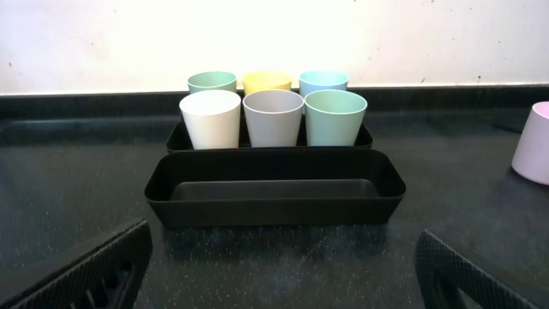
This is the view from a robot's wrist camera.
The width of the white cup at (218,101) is 0.065 m.
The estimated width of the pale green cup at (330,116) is 0.067 m.
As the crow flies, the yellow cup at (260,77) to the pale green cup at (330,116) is 0.164 m.
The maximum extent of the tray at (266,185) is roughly 0.260 m.
